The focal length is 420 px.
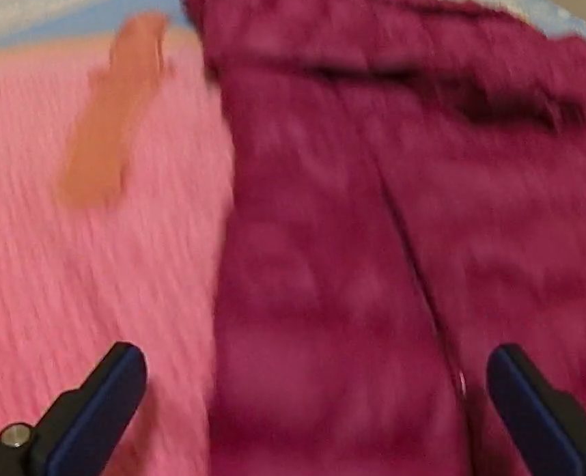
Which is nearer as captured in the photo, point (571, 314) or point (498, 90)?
point (571, 314)

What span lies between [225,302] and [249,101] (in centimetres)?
11.6

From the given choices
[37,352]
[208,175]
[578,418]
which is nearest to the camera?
[578,418]

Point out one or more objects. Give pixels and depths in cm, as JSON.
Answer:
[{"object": "jacket", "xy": [462, 240], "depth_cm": 15.0}]

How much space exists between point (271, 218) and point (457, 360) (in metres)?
0.082

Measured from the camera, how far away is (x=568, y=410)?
71 mm

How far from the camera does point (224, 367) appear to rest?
115mm

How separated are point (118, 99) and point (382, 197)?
0.175 meters

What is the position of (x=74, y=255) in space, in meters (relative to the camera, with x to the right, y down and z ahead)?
(-0.088, 0.007, 0.153)

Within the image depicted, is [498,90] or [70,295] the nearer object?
[70,295]

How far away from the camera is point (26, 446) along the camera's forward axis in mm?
60

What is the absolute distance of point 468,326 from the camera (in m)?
0.128

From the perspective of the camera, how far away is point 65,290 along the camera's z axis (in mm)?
142

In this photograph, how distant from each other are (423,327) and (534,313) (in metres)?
0.043

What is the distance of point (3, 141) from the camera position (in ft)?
0.672

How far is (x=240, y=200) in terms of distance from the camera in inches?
6.55

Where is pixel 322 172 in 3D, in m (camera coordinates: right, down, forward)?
(0.012, -0.027, 0.172)

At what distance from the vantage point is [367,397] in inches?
4.29
